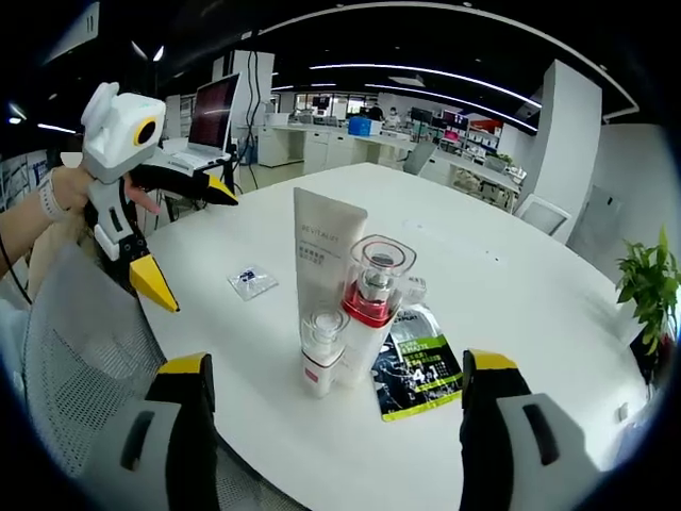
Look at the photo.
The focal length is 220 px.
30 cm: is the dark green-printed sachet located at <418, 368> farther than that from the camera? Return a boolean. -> false
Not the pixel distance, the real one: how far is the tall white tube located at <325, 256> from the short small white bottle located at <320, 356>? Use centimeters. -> 7.3 cm
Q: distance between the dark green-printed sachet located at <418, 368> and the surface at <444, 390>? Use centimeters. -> 4.4 cm
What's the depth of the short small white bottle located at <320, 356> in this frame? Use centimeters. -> 15.0 cm
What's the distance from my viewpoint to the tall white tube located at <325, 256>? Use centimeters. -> 16.2 cm
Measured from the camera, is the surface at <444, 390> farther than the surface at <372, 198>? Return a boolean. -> false
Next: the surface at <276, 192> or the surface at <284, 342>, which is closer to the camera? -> the surface at <284, 342>
